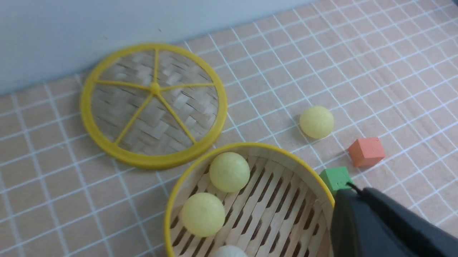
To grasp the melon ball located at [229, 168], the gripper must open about 5.4 centimeters.
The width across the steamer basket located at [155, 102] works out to 21.8 centimeters.
